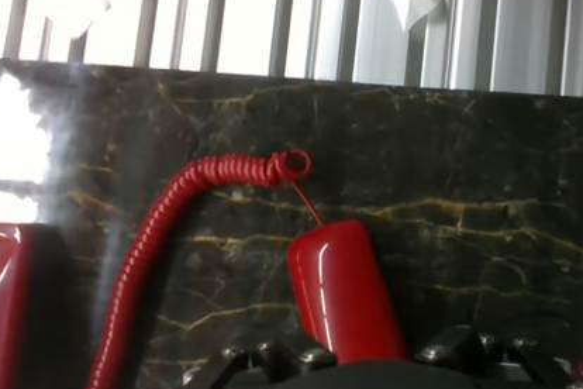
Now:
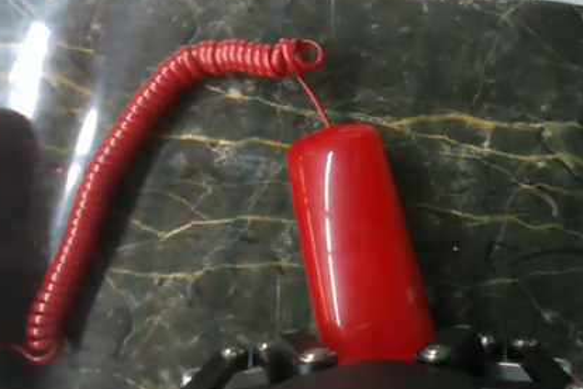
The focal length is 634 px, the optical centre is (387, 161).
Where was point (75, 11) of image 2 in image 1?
[92, 136]
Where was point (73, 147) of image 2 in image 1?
[102, 255]
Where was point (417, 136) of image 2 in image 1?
[399, 221]
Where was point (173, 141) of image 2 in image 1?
[188, 243]
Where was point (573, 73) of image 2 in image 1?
[531, 155]
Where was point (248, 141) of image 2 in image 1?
[252, 238]
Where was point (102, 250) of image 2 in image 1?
[135, 345]
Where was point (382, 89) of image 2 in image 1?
[365, 182]
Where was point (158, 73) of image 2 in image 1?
[169, 189]
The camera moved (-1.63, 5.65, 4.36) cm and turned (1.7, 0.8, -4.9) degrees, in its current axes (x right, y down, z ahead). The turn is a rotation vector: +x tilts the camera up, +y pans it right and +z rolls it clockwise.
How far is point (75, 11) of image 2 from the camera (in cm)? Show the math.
Match in image 1: (92, 136)
Lens distortion: small
Without the rotation = (92, 136) rotated by (-1.7, -0.8, 4.9) degrees = (84, 129)
Shift in y = 129 - 11 = 118 px
Pixels from centre = 129 - 161 = -32 px
Depth = (focal length * move down - pixels from centre * move ahead) / shift = (634 * 5.65 - (-32) * 4.36) / 118 = (3582.1 - (-139.52)) / 118 = 3721.62 / 118 = 31.5 cm
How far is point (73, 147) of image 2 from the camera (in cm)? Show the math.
Match in image 1: (102, 255)
Lens distortion: small
Without the rotation = (102, 255) rotated by (-1.7, -0.8, 4.9) degrees = (82, 250)
Shift in y = 250 - 147 = 103 px
Pixels from centre = 250 - 161 = 89 px
Depth = (focal length * move down - pixels from centre * move ahead) / shift = (634 * 5.65 - 89 * 4.36) / 103 = (3582.1 - 388.04) / 103 = 3194.06 / 103 = 31.0 cm
